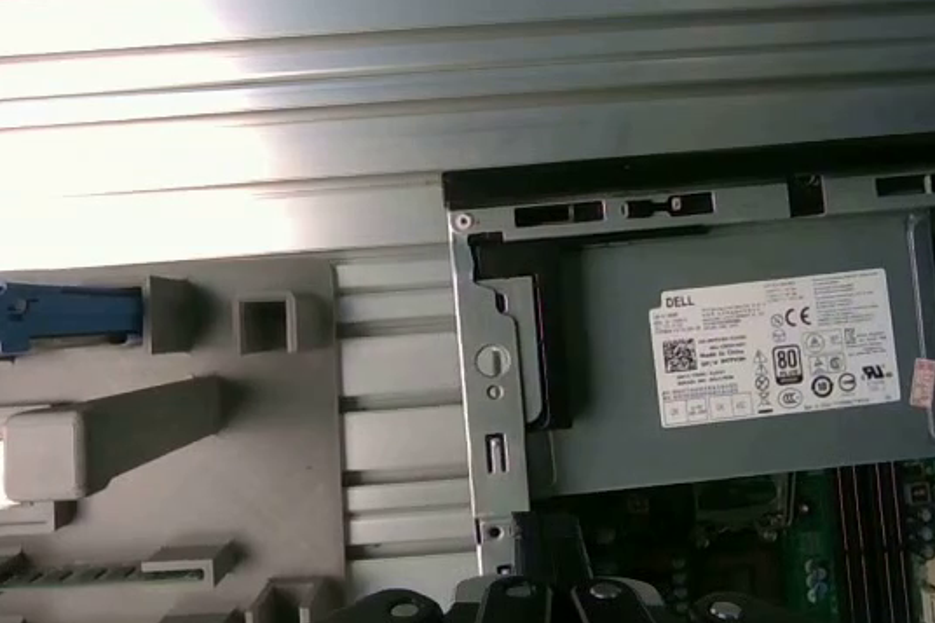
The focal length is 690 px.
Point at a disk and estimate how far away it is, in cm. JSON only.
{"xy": [30, 316], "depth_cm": 25.0}
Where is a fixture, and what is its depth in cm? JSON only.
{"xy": [201, 433], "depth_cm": 34.3}
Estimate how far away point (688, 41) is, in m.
0.38
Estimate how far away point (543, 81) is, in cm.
37.8
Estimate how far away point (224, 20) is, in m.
0.38
